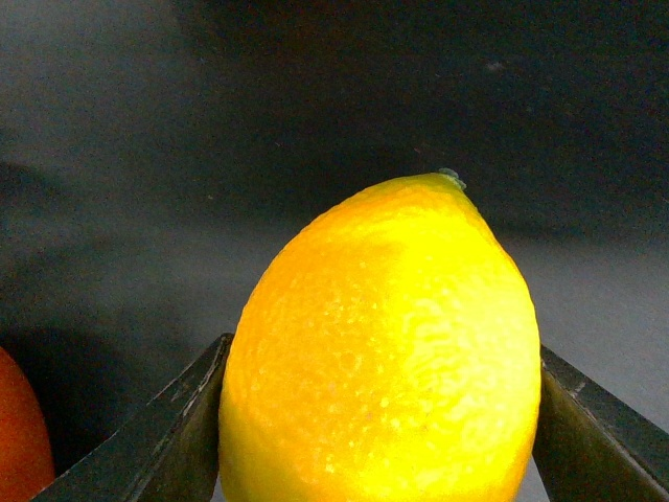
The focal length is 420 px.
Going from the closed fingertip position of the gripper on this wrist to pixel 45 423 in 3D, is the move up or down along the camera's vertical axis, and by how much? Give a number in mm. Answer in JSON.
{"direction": "down", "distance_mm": 26}

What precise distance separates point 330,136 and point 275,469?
0.298ft

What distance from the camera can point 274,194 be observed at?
12.4cm

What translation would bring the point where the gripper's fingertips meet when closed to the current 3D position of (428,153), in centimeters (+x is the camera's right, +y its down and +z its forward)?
(1.9, -5.2, 2.0)

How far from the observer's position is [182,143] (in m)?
0.127

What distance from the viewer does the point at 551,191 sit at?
117 millimetres

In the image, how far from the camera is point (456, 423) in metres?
0.063

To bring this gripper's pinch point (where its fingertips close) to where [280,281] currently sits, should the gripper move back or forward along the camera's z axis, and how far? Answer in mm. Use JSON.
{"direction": "back", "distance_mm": 27}

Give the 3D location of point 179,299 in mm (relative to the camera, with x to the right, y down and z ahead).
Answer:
(-46, 13, 124)

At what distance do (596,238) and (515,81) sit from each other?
0.166 ft

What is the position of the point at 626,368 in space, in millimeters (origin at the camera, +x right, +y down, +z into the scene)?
(79, 30, 111)

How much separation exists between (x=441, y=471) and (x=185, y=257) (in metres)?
0.093

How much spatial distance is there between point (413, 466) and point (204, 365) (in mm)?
44

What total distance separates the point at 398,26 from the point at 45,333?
5.58 inches

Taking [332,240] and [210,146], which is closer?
[332,240]

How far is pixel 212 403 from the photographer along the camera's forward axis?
8.0cm

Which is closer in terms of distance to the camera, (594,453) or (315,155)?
(594,453)

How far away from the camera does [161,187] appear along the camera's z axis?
0.127m

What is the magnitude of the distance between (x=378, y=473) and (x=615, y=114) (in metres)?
0.118

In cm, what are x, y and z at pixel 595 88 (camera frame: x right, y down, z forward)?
(7.5, -4.8, 11.8)

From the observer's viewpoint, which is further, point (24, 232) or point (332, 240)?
point (24, 232)

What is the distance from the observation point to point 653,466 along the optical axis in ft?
0.197

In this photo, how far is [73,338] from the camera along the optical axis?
4.94 inches

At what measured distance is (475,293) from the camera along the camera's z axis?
0.225 ft

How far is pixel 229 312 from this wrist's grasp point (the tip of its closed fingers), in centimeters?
4.5
